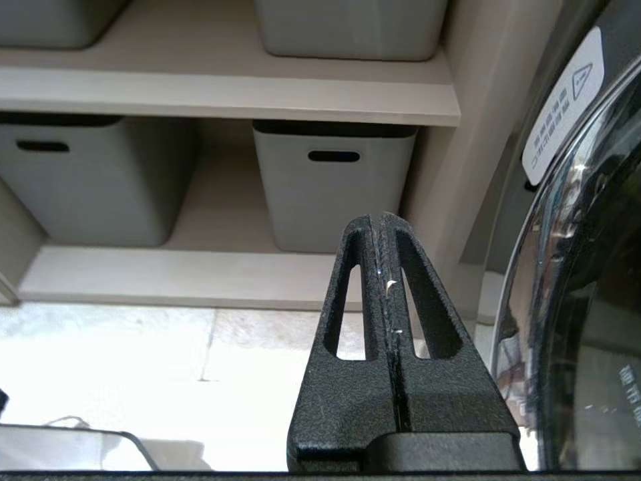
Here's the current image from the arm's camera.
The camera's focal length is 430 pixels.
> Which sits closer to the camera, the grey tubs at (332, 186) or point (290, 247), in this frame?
The grey tubs at (332, 186)
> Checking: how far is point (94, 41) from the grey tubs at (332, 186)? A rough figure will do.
39 centimetres
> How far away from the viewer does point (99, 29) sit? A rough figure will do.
59 centimetres
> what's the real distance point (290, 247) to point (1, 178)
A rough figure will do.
52 centimetres
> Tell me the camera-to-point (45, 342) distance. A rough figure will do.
79 centimetres
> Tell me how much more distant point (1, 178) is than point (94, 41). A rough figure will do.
17 centimetres
